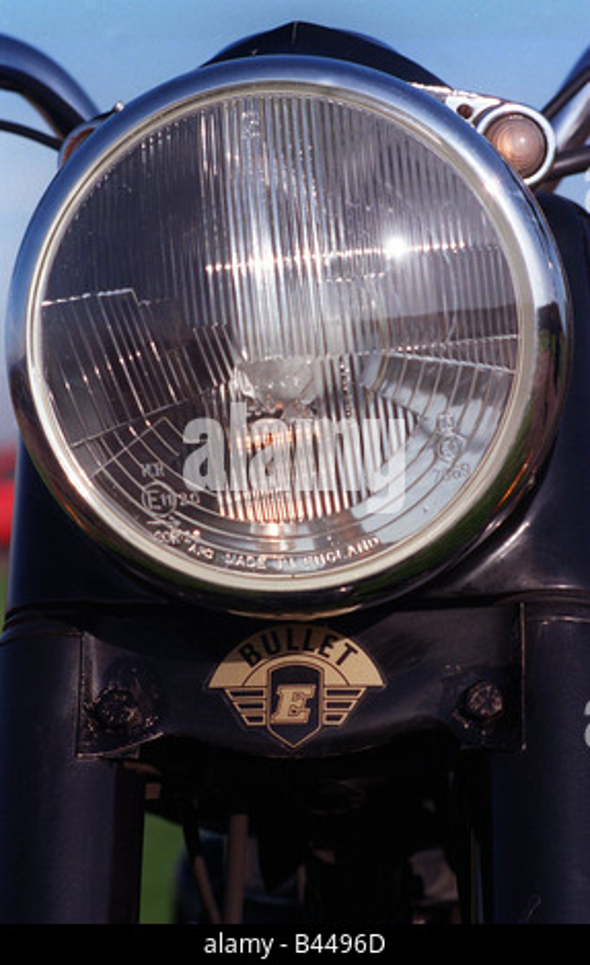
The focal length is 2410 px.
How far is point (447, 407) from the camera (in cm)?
81.4
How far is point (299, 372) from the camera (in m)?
0.814
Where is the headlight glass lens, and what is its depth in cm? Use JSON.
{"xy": [280, 341], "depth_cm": 81.2}
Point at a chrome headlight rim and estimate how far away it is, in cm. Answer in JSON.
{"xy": [506, 444], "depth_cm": 80.0}
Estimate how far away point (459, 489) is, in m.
0.802
